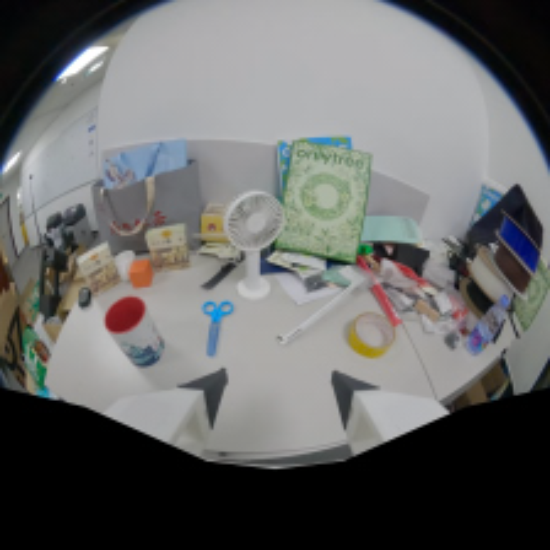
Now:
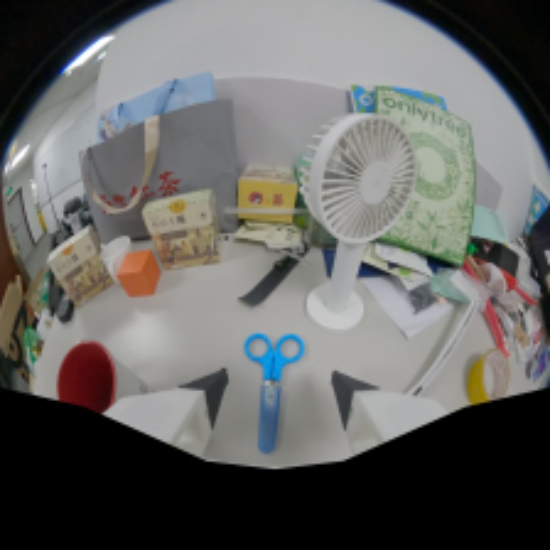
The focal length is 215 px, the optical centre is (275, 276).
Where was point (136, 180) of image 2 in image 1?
[139, 215]
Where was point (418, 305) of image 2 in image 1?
[309, 287]
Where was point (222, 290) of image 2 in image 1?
[191, 282]
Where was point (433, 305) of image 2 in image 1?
[323, 288]
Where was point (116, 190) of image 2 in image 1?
[125, 220]
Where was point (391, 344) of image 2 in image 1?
[285, 307]
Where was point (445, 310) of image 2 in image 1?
[333, 291]
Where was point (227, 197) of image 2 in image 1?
[194, 226]
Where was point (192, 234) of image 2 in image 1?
[174, 250]
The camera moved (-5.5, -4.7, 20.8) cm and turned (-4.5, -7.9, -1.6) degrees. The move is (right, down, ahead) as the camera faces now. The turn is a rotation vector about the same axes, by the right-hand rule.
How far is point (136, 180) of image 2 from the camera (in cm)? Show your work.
Match in image 1: (139, 215)
Lens distortion: too large to triangulate
Depth by eye ≈ 25.0 cm
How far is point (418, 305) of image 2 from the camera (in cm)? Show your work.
Match in image 1: (309, 287)
Lens distortion: too large to triangulate
Depth by eye ≈ 24.0 cm
